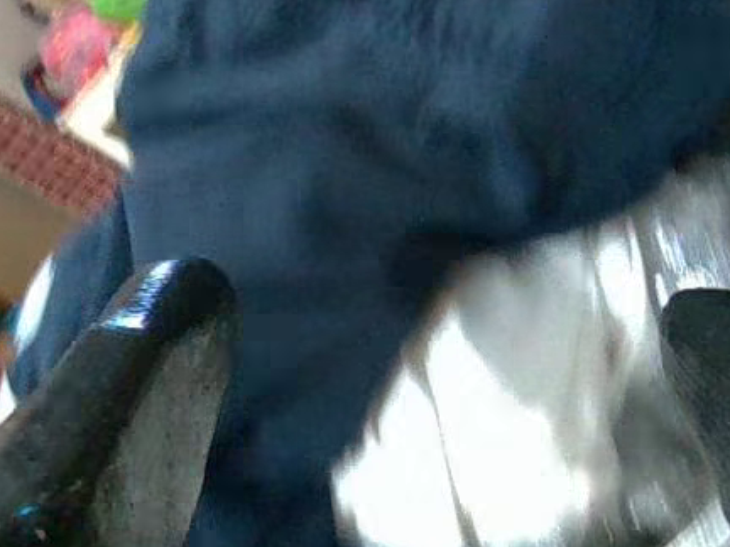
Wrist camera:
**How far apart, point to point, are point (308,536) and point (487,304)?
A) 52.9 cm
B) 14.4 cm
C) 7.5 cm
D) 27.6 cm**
C)

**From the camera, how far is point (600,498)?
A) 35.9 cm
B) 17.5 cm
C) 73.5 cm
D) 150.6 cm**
B)

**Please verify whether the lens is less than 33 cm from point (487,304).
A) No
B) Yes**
B)

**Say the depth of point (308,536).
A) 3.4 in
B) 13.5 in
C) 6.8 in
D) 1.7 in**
C)

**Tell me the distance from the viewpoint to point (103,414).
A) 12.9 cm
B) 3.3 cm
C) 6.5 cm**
C)

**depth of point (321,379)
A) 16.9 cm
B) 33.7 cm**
A)

